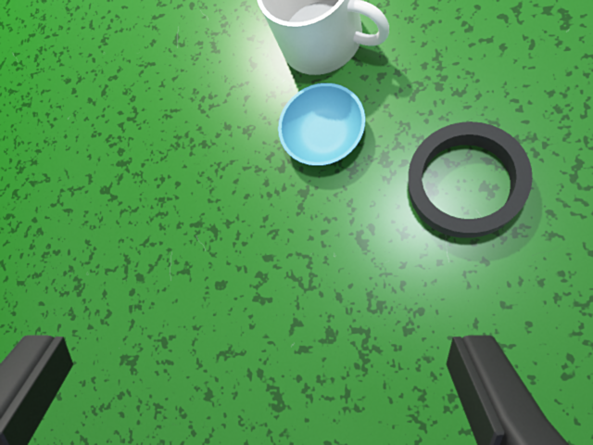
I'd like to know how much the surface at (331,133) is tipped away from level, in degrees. 0 degrees.
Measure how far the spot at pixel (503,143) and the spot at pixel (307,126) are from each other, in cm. 18 cm.
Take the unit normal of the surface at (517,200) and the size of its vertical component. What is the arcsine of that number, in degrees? 90 degrees.
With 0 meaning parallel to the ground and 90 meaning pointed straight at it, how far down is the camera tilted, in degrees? 71 degrees.
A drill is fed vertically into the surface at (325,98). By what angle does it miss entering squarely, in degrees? 47 degrees.
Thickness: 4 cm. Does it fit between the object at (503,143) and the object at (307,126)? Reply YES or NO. YES.
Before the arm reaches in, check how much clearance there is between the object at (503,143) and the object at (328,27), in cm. 10 cm.
